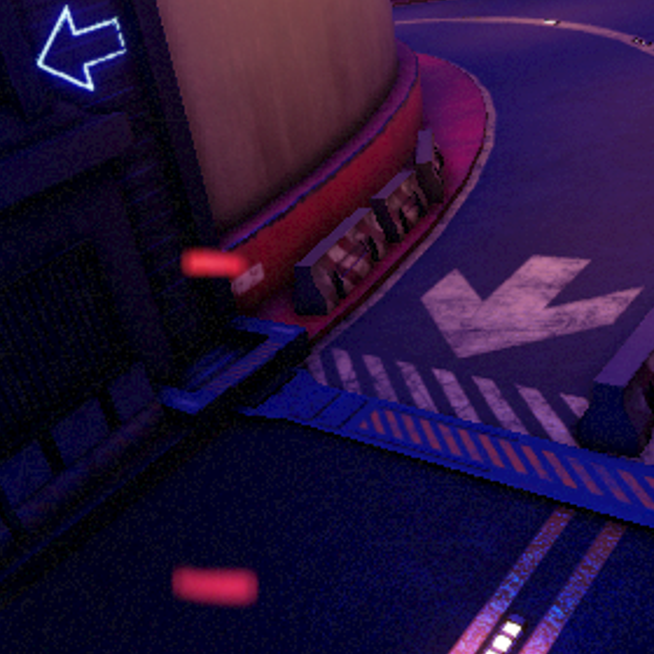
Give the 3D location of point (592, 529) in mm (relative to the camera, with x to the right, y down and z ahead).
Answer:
(2514, 2009, 7572)

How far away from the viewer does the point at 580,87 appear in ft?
72.9

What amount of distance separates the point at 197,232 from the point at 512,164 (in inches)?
350

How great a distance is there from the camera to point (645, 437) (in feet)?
27.9

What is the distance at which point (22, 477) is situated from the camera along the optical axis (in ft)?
27.5

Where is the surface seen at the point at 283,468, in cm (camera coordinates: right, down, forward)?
(-58, 179, 921)

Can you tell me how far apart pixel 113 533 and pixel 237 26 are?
874 centimetres

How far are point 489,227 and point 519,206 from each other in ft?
3.39

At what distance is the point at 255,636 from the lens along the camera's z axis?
6.90 metres

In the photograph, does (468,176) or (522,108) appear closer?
(468,176)

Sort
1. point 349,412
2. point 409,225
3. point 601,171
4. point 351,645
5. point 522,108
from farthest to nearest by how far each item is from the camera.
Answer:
point 522,108 → point 601,171 → point 409,225 → point 349,412 → point 351,645

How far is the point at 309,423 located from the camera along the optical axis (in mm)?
9858

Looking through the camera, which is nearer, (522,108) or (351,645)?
(351,645)

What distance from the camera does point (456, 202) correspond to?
53.7 ft

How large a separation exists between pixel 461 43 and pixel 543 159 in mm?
16414

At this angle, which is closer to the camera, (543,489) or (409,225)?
(543,489)

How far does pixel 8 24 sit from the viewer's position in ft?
28.3

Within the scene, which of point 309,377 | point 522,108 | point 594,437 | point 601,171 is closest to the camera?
point 594,437

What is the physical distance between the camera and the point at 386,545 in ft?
25.5

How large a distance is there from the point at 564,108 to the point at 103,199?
14514mm

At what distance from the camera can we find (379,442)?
9.24 m

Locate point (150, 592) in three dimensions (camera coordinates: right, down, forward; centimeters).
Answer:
(-191, 287, 762)

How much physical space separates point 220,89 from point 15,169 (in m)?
5.08
